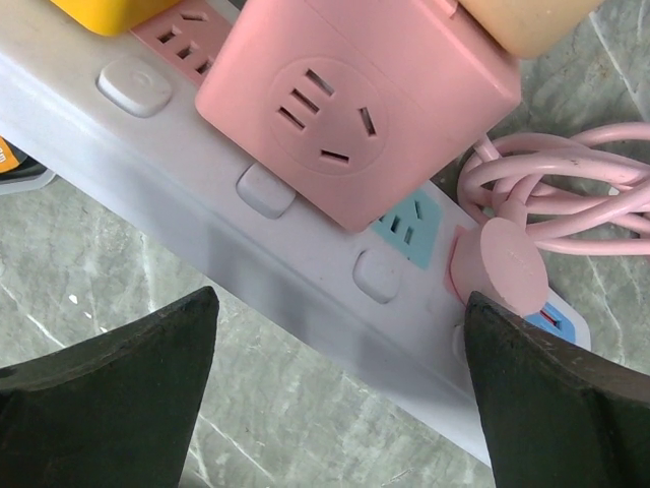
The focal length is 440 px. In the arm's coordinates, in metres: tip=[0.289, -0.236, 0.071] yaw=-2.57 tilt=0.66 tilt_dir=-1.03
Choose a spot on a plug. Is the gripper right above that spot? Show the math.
Plug: pixel (354, 90)
Spot straight below the gripper: (340, 298)
Error right in the picture ≈ 0.003 m
Error up in the picture ≈ 0.062 m
Picture right, in the arm's axes = (cos(yaw), sin(yaw)) = (cos(-2.57), sin(-2.57)) = (-0.841, -0.541)
Picture up, in the arm's axes = (-sin(yaw), cos(yaw)) = (0.541, -0.841)
Move = error right × picture right + error up × picture up = 0.003 × (-0.841, -0.541) + 0.062 × (0.541, -0.841) = (0.031, -0.054) m
Target = tip + move = (0.289, -0.236) + (0.031, -0.054) = (0.320, -0.290) m
Distance to move = √(0.031² + (-0.054)²) = 0.062 m
Lined up (within 0.02 m)? 0.062 ≥ 0.02, so no
